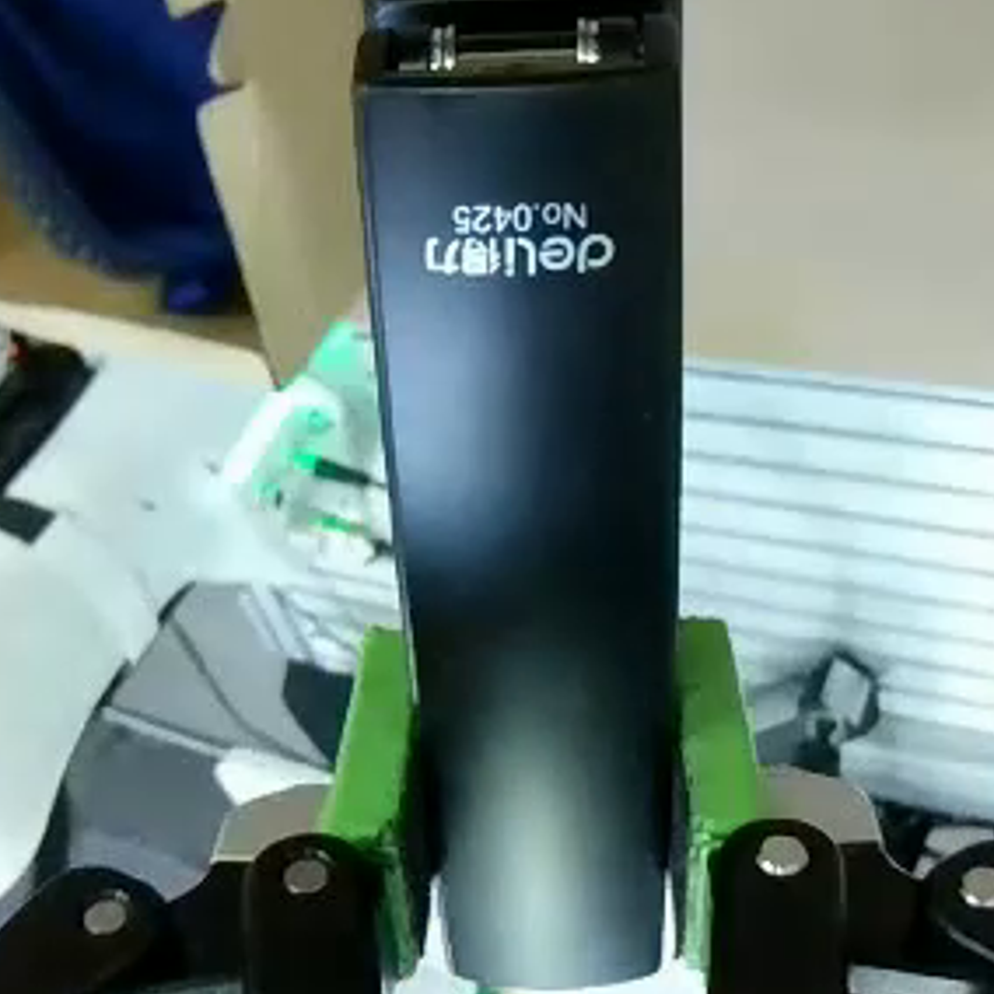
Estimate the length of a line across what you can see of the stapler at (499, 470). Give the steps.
Real size ≈ 2.7 cm
Edges: (390, 470), (680, 470)
Size in pixels = 680 - 390 = 290 px
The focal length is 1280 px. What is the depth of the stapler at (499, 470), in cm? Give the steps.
Distance from the camera = focal length × real size / size in pixels = 1280 × 2.7 / 290 = 11.9 cm
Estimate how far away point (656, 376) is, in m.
0.111
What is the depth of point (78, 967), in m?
0.095
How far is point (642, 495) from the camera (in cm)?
11.6
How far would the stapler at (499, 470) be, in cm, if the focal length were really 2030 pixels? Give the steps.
Distance from the camera = focal length × real size / size in pixels = 2030 × 2.7 / 290 = 18.9 cm
